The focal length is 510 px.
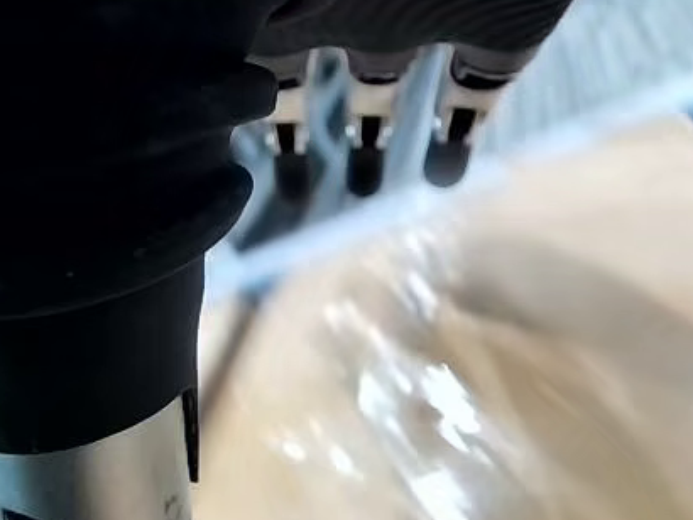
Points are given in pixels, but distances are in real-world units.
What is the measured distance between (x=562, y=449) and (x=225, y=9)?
120 mm

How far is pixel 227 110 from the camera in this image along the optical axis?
59mm

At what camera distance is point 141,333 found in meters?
0.064

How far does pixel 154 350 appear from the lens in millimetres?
66

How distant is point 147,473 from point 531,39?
97mm

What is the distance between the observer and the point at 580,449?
125 millimetres

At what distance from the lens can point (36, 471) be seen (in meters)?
0.064

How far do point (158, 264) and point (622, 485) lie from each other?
4.30 inches

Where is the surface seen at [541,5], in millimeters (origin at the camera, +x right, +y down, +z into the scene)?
(31, -41, 85)

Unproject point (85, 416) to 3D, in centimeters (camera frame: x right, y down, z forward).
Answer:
(-3.3, 2.0, 6.3)

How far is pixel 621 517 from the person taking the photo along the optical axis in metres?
0.113

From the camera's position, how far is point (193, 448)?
82 millimetres

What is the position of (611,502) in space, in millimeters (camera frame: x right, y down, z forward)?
(55, 51, 116)

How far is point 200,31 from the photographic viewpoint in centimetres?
5.3

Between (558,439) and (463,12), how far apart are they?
99mm

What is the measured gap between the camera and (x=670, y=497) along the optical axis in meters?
0.111
